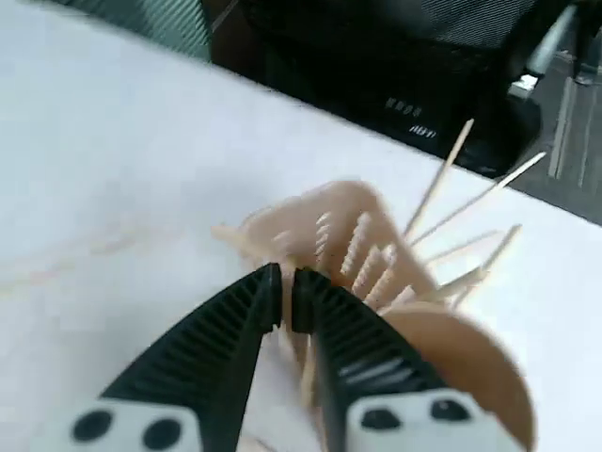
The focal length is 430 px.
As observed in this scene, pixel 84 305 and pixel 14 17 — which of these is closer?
pixel 84 305

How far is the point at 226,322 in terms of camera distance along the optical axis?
0.355 feet

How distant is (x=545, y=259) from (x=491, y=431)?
373mm

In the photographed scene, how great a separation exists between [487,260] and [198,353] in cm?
35.0

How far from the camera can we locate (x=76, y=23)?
0.524m

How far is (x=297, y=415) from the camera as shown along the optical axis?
0.317 m

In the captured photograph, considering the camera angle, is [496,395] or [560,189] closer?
[496,395]

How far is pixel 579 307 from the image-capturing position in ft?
1.221

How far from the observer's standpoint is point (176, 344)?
10.0 cm

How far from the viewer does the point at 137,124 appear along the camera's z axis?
0.457 meters

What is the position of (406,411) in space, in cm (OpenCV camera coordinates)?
(2.0, 3.5, 7.8)

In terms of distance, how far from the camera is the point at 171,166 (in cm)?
43.3

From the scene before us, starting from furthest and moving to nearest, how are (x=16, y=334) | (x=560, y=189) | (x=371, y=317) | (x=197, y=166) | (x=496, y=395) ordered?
1. (x=560, y=189)
2. (x=197, y=166)
3. (x=16, y=334)
4. (x=496, y=395)
5. (x=371, y=317)

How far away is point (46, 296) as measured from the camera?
0.353m

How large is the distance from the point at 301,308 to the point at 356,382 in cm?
4.1

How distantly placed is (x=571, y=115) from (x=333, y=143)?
1.309 metres

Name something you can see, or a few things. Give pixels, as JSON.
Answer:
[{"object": "tan paper cup", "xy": [470, 372]}, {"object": "basket", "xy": [324, 221]}]

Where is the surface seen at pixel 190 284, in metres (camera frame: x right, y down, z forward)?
(-0.091, 0.056, 0.369)
